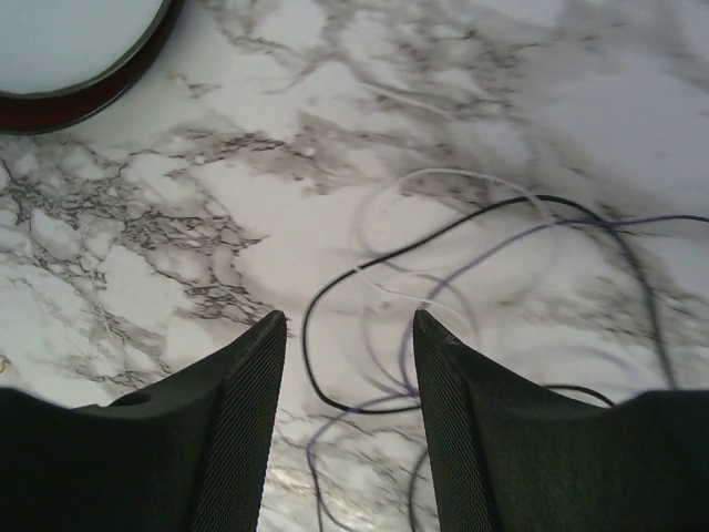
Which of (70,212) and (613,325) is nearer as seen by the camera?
(613,325)

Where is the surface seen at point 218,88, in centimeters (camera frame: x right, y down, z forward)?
(-7.9, -10.3, 24.7)

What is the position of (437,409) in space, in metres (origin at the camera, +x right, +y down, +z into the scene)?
(0.019, 0.034, 0.105)

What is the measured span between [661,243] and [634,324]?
4.2 cm

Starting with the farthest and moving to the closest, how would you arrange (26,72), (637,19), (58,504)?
1. (26,72)
2. (637,19)
3. (58,504)

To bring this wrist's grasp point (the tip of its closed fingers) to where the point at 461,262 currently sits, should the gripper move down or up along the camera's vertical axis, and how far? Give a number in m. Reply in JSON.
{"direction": "up", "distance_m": 0.021}

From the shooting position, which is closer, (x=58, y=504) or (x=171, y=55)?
(x=58, y=504)

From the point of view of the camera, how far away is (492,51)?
22.0cm

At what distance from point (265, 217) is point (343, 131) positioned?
0.212 feet

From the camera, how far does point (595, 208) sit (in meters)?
0.215

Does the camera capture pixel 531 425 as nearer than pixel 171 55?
Yes

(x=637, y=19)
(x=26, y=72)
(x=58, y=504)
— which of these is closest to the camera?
(x=58, y=504)

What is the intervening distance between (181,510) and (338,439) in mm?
189

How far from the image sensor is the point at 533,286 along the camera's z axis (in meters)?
0.222

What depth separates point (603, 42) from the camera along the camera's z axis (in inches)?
8.32

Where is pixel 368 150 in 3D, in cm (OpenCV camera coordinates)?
(0.6, -6.3, 23.4)

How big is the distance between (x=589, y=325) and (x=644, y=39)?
0.141 m

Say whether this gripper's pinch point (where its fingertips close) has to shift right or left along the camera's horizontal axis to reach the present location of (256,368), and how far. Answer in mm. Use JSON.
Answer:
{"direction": "left", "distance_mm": 18}

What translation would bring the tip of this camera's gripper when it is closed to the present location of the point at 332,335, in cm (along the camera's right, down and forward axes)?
(-0.8, 1.9, 9.3)

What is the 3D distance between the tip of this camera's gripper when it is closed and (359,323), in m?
0.091

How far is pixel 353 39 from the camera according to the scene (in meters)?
0.232

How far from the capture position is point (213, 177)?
0.820 feet

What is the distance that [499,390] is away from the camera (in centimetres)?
8.1

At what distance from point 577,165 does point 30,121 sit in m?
0.293

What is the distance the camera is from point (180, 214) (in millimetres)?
255

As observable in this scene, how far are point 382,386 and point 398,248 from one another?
2.97 inches

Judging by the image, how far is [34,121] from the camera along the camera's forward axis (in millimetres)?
238
